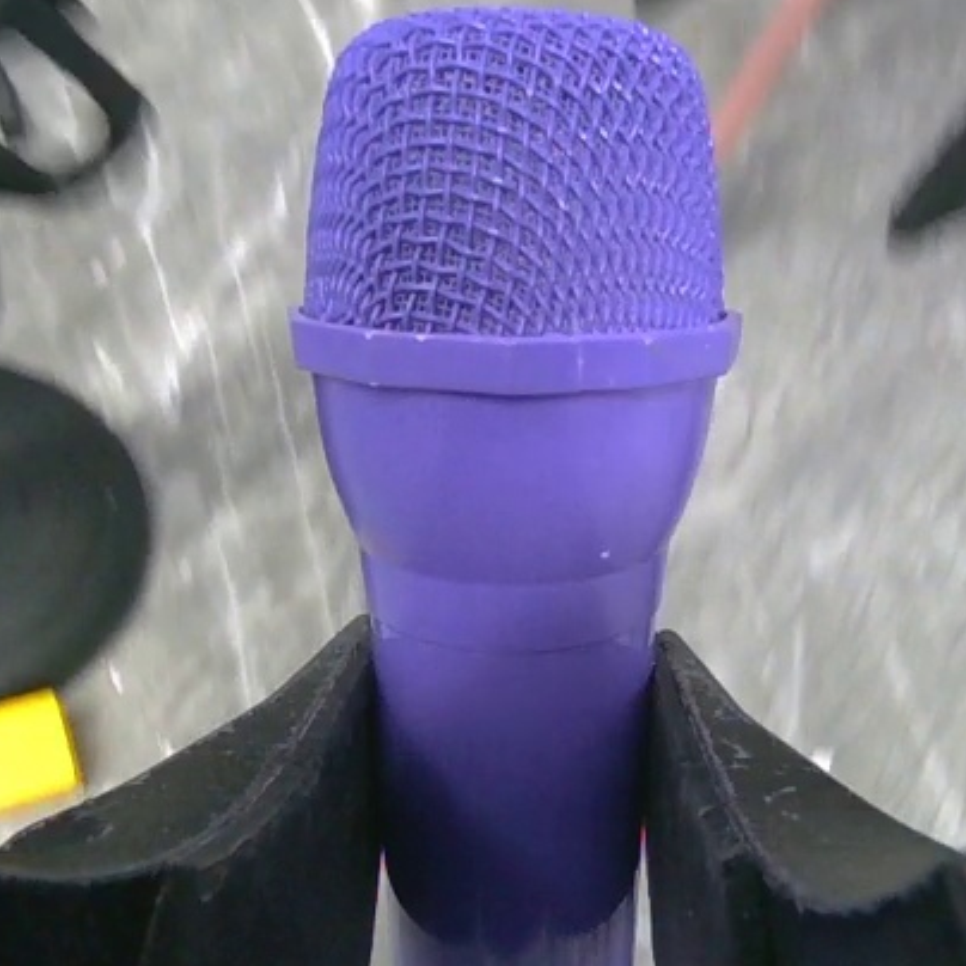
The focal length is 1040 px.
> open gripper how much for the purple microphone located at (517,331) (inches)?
1.5 inches
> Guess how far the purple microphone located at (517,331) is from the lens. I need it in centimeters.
9.3 centimeters, roughly.
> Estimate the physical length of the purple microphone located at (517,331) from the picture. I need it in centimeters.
Approximately 10.3 centimeters.
